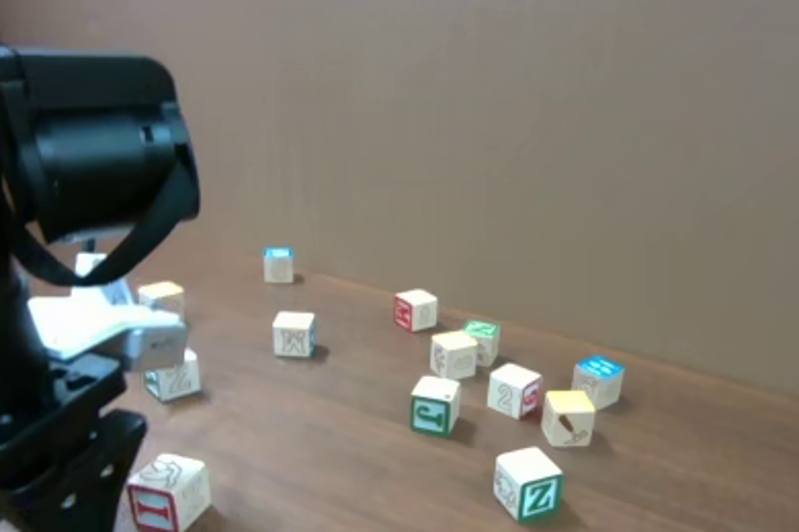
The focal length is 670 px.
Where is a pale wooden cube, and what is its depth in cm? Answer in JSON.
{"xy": [568, 406], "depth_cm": 47.5}
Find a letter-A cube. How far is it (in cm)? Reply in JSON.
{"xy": [435, 395], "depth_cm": 47.1}
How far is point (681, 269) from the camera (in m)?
0.602
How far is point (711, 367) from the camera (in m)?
0.622
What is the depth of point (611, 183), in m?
0.601
